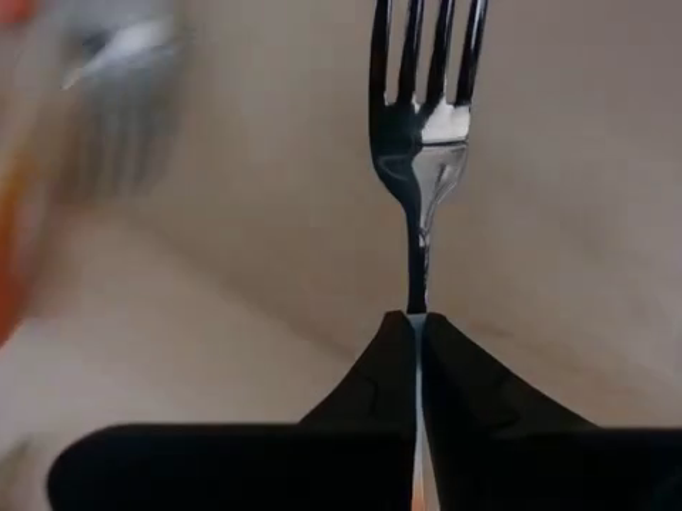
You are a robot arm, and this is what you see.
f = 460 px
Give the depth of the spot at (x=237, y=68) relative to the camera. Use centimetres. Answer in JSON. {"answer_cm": 12.5}
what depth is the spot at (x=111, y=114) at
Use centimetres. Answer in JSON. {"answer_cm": 13.3}
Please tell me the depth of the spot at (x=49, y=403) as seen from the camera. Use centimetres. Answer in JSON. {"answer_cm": 15.9}
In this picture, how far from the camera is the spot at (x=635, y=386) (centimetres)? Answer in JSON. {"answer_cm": 12.9}
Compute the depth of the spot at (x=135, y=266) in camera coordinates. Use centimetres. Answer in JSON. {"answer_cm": 14.3}
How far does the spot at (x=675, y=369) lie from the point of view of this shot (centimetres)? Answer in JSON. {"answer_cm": 12.6}
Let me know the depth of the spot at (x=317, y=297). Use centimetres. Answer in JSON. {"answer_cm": 13.7}
